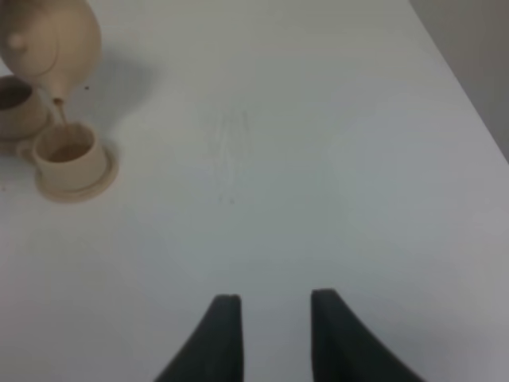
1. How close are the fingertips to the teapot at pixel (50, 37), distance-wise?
roughly 30.8 centimeters
